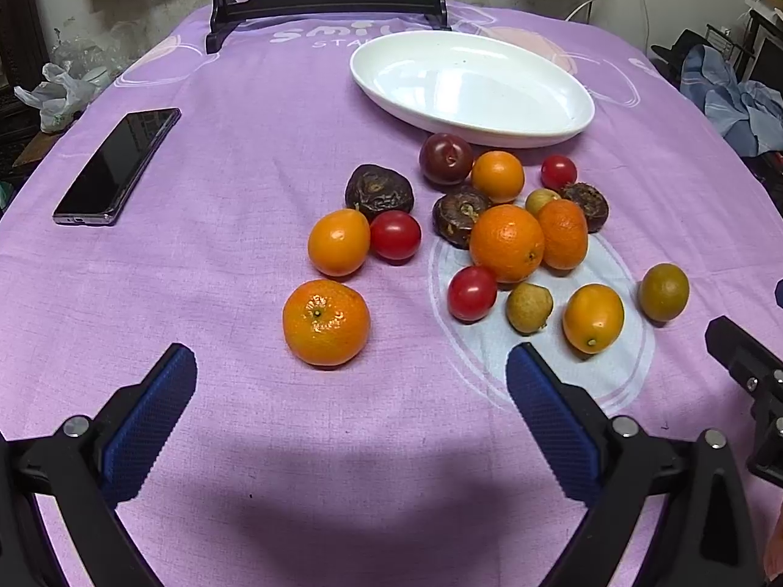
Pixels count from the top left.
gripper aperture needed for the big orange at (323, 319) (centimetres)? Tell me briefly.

Close to 4.2 centimetres.

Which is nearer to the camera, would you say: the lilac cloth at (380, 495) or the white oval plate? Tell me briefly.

The lilac cloth is the nearer one.

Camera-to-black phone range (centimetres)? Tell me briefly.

The depth is 26.0 centimetres.

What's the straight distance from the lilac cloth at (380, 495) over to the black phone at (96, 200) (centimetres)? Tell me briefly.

Roughly 29.5 centimetres.

